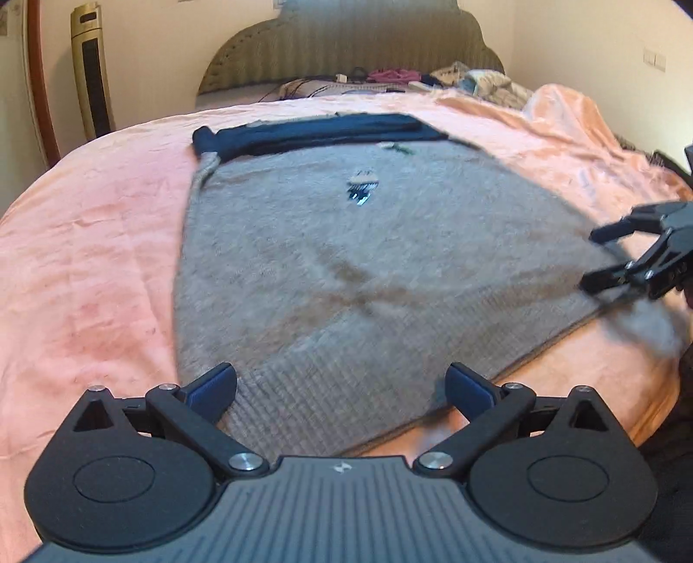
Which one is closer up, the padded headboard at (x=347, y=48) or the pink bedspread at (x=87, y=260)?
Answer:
The pink bedspread
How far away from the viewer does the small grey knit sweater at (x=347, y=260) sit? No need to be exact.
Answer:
Approximately 22 cm
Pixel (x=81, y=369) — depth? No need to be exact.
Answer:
Approximately 14 cm
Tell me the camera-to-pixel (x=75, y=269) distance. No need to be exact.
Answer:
Approximately 21 cm
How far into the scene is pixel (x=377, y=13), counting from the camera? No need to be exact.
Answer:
Approximately 118 cm
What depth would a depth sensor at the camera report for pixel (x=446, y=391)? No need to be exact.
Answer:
Approximately 13 cm
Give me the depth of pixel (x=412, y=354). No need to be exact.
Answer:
Approximately 16 cm
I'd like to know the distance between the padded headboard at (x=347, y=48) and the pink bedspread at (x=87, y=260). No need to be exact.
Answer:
Approximately 158 cm
